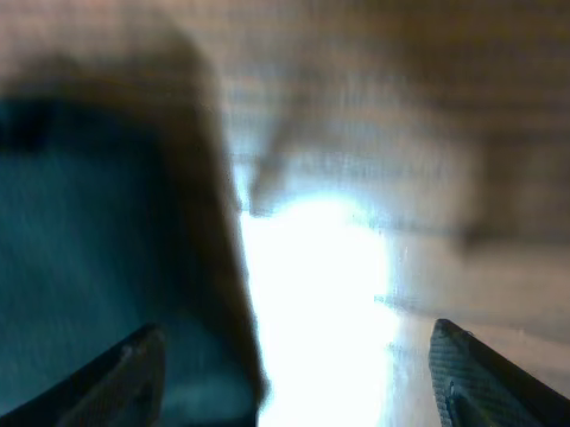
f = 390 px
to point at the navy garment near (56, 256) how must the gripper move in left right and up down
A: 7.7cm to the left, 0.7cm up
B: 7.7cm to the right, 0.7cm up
A
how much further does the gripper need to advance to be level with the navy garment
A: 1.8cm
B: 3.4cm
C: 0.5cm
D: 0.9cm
B
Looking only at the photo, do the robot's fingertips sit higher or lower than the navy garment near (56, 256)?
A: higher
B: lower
B
